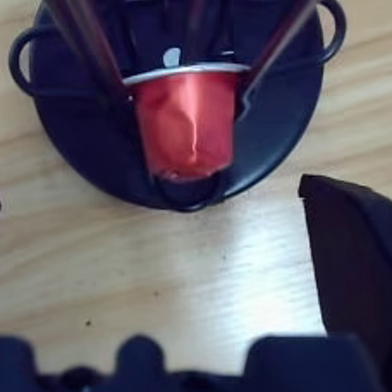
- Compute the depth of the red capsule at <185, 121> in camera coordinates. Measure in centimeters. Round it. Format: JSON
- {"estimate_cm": 13}
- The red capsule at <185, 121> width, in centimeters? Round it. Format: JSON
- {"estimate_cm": 3}
